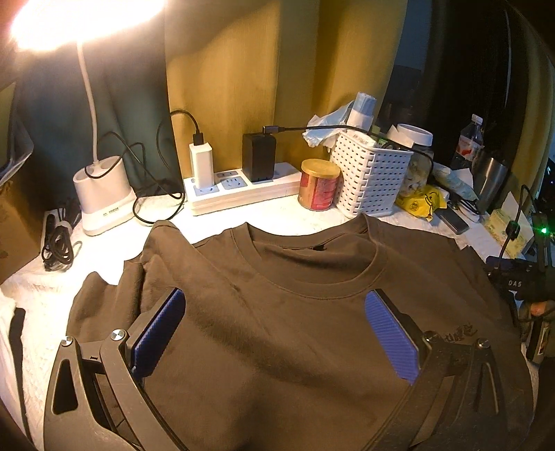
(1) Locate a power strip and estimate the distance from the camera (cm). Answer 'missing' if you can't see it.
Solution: <242, 189>, 29.5 centimeters
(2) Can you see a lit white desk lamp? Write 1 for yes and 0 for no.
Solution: 1
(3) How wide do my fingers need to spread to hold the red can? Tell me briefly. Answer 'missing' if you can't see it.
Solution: Maybe 5.3 centimeters.
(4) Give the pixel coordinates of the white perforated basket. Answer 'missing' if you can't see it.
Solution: <369, 173>
